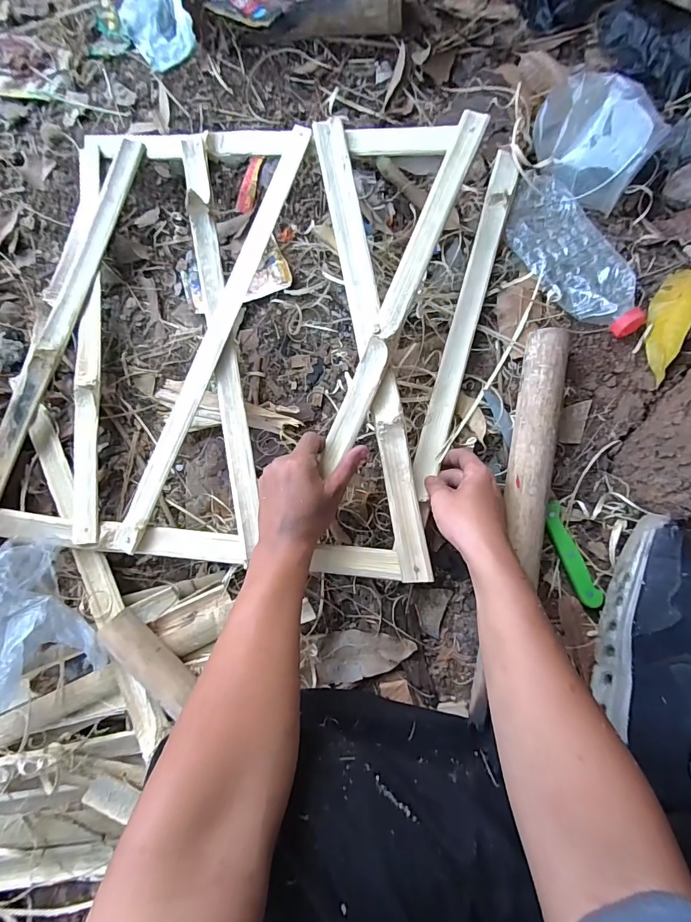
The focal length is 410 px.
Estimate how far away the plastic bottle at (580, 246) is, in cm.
47.2
